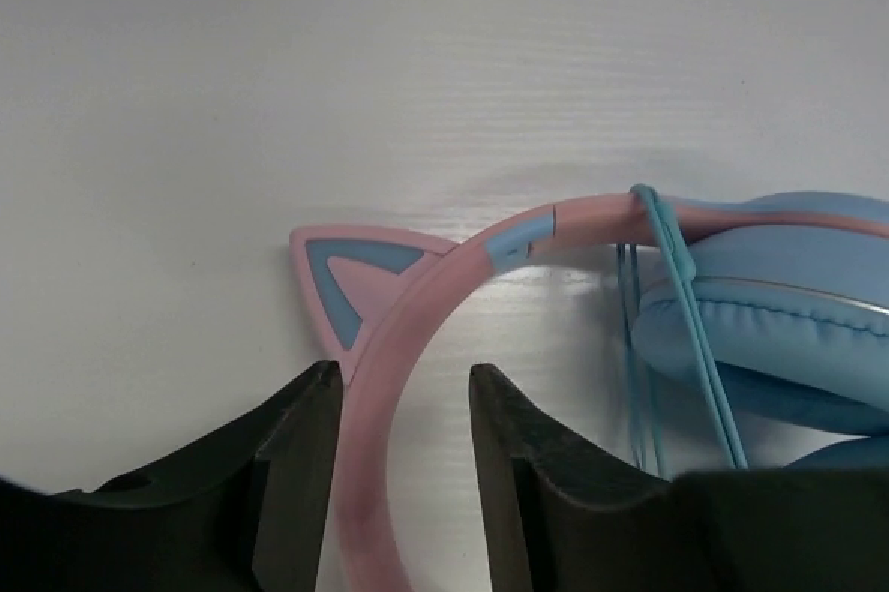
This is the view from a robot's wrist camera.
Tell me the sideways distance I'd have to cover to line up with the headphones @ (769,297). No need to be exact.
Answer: Best guess: 3 inches right.
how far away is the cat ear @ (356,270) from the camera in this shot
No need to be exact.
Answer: It's about 7 inches away.
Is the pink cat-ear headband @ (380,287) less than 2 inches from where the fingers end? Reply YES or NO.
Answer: YES
